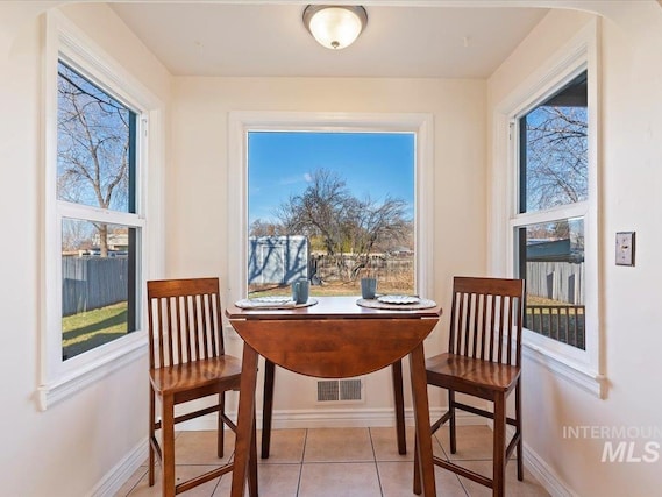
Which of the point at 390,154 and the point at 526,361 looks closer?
the point at 526,361

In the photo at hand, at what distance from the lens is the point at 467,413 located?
2.46 metres

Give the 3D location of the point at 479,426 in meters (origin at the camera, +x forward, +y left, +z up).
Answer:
(2.43, -1.00, -1.19)

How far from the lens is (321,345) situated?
1512mm

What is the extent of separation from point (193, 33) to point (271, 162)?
874 millimetres

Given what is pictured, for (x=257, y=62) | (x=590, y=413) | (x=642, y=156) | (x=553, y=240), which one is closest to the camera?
(x=642, y=156)

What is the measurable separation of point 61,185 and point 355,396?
201cm

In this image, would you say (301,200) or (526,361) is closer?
(526,361)

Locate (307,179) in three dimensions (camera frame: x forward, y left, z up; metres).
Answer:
(2.56, 0.16, 0.48)

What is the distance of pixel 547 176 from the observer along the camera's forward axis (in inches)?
76.1

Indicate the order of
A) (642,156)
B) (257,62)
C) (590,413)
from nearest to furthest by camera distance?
1. (642,156)
2. (590,413)
3. (257,62)

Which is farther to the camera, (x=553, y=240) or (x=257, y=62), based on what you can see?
(x=257, y=62)

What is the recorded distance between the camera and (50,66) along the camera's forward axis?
1390 mm

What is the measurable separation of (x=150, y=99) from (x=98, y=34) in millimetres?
474

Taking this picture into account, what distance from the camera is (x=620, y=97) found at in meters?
1.36

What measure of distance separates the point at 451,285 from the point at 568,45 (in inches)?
56.6

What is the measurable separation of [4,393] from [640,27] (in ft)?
7.98

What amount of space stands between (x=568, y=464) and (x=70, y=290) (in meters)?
2.34

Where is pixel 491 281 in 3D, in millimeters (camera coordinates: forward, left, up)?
(1969, -870, -176)

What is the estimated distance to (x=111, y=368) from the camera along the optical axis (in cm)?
178

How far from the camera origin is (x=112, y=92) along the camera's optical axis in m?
1.86

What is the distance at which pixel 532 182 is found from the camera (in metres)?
2.08

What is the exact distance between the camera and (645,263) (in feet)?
4.08
